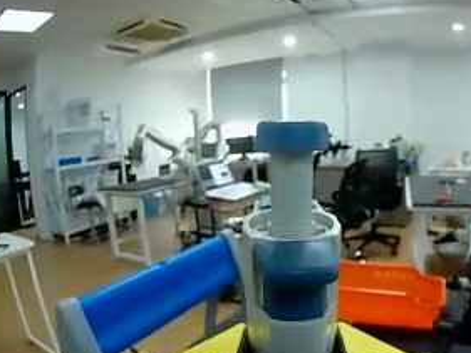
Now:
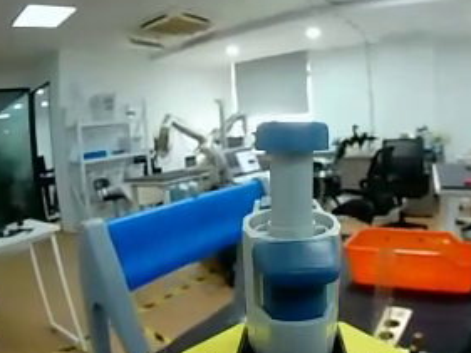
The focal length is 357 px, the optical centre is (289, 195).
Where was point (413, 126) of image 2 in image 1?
[387, 135]
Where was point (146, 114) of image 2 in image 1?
[121, 120]
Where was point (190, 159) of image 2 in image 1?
[164, 168]
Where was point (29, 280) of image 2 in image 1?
[5, 293]
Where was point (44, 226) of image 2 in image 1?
[19, 242]
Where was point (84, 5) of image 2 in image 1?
[61, 11]
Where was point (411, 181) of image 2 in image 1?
[384, 193]
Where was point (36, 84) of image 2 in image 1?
[12, 87]
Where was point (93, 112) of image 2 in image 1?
[68, 118]
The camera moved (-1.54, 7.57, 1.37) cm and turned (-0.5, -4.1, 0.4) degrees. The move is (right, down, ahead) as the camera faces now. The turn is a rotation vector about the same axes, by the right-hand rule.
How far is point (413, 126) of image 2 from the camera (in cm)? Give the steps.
In image 1: (387, 135)
Lens distortion: too large to triangulate
Estimated depth ≈ 514.5 cm
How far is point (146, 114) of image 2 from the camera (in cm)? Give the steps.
In image 1: (121, 120)
Lens distortion: too large to triangulate
Estimated depth ≈ 508.7 cm
